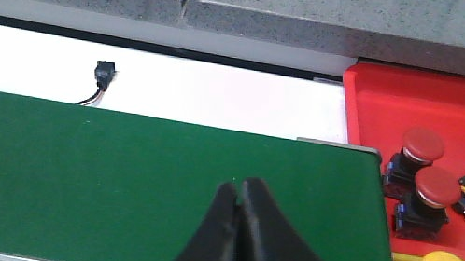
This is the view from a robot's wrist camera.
Considering the gripper fingers open to 1 centimeter, is the red button at 422,144 too wide to fit between them? (Y/N)
Y.
Horizontally speaking, does the red button at 422,144 need to move left or right to be in the middle of the image?
Left.
